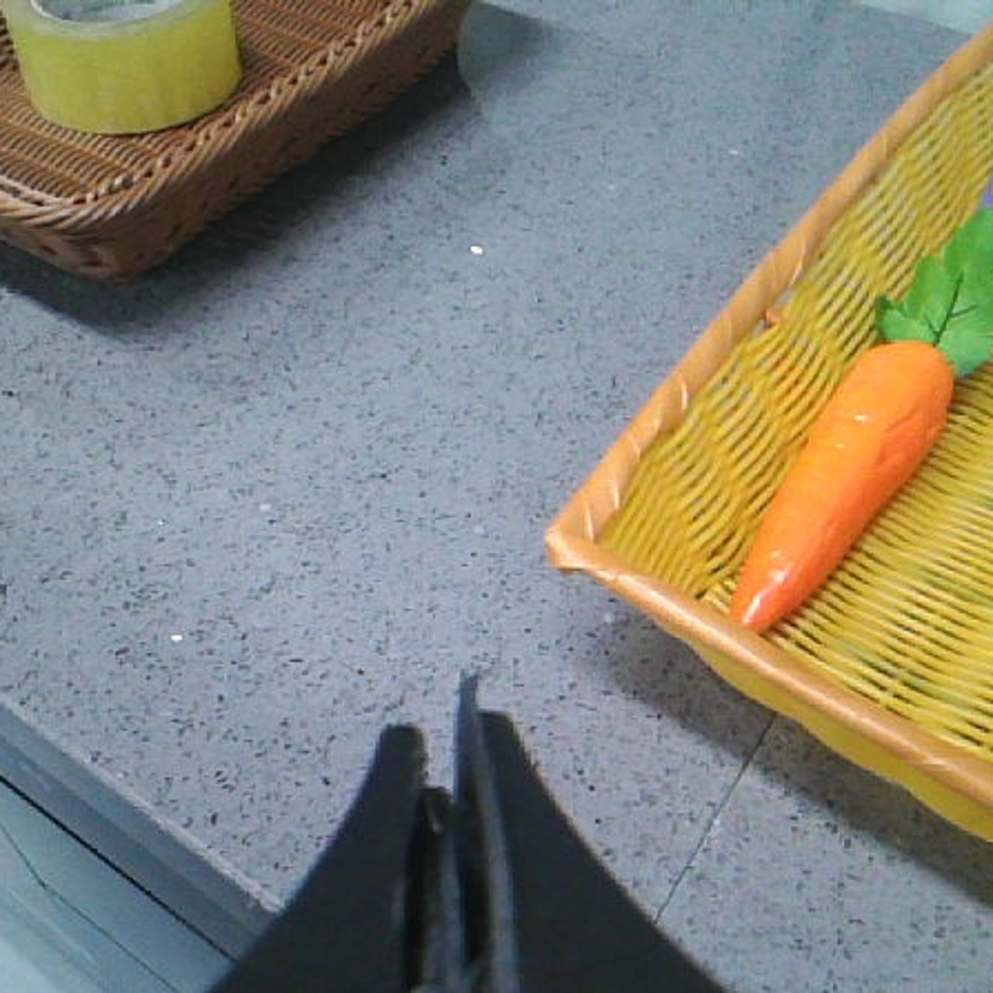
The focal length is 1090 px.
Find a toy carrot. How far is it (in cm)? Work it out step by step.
Pixel: (883, 420)
Endpoints: (833, 395), (927, 454)
Apparent span = sqrt((927 - 833)^2 + (454 - 395)^2) = 111 px
True span: about 3.7 cm
Depth = focal length * true span / apparent span = 1090 * 3.7 / 111 = 36.3 cm
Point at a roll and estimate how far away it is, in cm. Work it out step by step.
Pixel: (107, 65)
Endpoints: (21, 66), (241, 66)
Apparent span = 241 - 21 = 220 px
True span: about 10.6 cm
Depth = focal length * true span / apparent span = 1090 * 10.6 / 220 = 52.5 cm
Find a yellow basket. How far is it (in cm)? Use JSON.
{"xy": [965, 660], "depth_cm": 35.3}
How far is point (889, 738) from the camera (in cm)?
27.0
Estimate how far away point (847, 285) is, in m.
0.427
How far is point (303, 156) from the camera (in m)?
0.541
